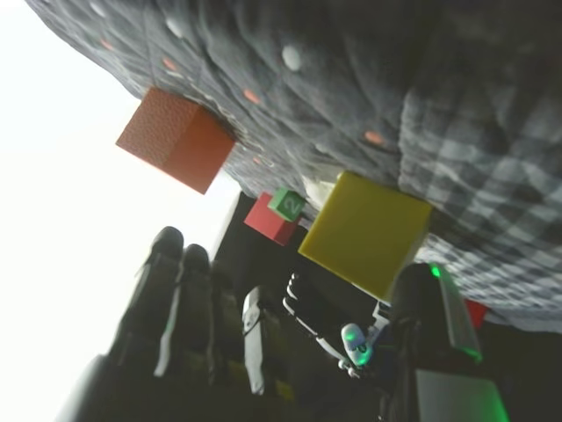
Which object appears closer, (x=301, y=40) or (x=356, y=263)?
(x=301, y=40)

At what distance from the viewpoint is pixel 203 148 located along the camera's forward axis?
22.9 centimetres

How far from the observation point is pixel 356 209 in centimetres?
15.0

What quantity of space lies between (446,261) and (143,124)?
238 mm

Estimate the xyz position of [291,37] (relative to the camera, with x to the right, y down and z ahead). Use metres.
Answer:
(0.001, -0.059, 0.087)

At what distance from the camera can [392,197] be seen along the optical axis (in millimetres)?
145

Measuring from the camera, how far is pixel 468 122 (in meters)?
0.076

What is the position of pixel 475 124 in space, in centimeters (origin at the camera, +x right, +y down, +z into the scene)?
(4.8, -3.0, 7.6)

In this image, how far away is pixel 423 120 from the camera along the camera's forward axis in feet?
0.275

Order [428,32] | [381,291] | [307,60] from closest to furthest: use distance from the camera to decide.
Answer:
[428,32] < [307,60] < [381,291]

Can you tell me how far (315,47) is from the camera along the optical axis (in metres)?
0.085

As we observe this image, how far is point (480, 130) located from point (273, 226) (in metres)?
0.406

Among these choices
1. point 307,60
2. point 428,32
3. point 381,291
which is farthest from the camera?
point 381,291

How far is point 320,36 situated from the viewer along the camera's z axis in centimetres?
8.2

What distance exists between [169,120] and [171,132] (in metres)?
0.010

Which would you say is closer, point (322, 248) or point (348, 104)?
point (348, 104)

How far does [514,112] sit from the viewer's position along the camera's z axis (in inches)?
2.62

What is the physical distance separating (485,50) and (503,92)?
0.40 inches

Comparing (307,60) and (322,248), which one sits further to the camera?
(322,248)

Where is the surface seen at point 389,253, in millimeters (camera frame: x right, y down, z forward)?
(47, 6, 141)

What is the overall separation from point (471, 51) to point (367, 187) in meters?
0.089

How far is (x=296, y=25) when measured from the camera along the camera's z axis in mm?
84
